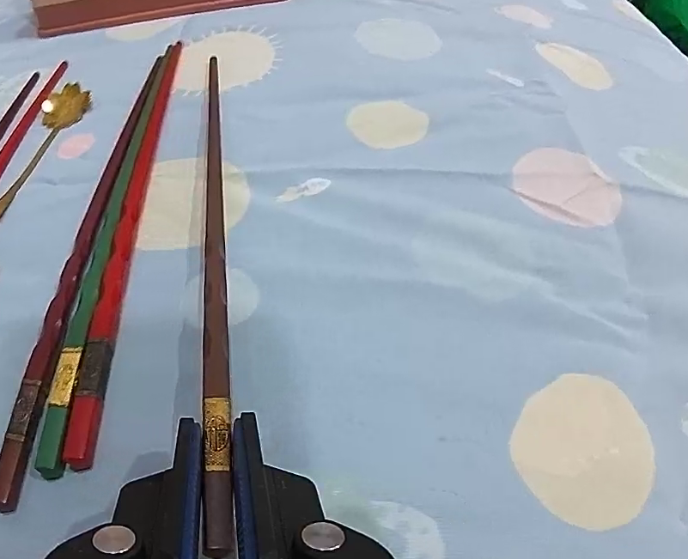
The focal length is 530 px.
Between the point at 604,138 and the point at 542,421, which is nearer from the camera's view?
the point at 542,421

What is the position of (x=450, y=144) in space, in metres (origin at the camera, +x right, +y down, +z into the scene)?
(0.045, -0.055, 0.213)

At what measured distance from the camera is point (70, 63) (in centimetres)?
27.0

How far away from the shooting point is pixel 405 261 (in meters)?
0.17

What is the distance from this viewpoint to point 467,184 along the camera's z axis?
19.7cm

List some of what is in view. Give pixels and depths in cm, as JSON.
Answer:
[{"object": "brown chopstick", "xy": [213, 234], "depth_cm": 17.3}]

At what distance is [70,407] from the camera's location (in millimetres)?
131

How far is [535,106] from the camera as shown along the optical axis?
0.766 feet

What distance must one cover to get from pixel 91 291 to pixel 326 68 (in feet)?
0.53

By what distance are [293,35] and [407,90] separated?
0.08 meters

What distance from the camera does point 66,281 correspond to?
0.16 meters

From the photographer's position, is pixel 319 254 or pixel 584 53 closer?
pixel 319 254

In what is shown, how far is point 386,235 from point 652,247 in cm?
10.7

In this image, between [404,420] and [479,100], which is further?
[479,100]

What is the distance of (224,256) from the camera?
0.560 feet

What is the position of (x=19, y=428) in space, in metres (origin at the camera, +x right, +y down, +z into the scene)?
(-0.090, 0.043, 0.125)

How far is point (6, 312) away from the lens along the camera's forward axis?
0.16 metres

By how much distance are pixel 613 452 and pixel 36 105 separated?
298 millimetres
